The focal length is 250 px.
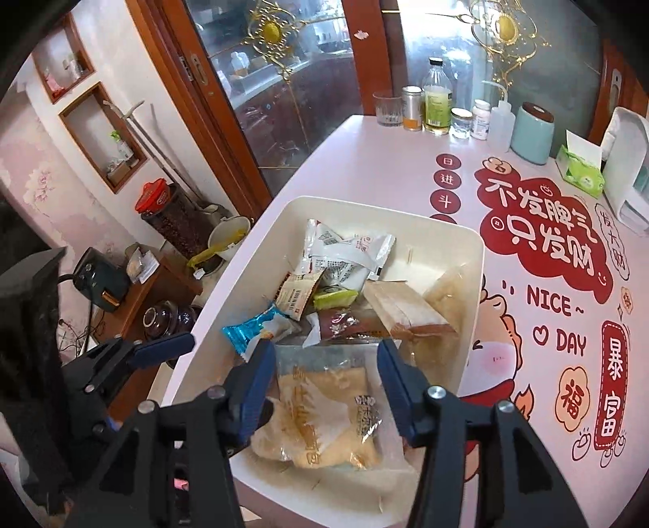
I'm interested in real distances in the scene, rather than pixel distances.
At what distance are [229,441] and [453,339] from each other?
20.8 centimetres

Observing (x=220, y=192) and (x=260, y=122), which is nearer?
(x=260, y=122)

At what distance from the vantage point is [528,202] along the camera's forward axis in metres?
0.337

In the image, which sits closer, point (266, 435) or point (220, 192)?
point (266, 435)

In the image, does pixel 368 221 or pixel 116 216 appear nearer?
pixel 368 221

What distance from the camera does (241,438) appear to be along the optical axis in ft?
0.212

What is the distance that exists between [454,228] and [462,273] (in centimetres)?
5.6

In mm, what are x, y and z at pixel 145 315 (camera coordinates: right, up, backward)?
(-824, -163, -912)

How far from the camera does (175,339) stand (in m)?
0.164

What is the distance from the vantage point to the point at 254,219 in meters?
1.316

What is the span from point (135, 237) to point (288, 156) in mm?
985

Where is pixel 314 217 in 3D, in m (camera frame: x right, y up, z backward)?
(-0.016, 0.084, -0.330)

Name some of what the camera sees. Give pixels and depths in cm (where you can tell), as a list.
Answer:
- teal jar (531, 130)
- brown pack (405, 312): 21.4 cm
- glass (387, 108)
- green pack (334, 298): 25.9 cm

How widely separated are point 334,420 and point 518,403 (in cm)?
22.2

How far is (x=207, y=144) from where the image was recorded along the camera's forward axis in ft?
2.987

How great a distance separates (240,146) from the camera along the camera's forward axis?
93.7 centimetres

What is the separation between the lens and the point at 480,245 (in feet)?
0.738

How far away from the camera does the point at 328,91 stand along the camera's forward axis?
0.608m
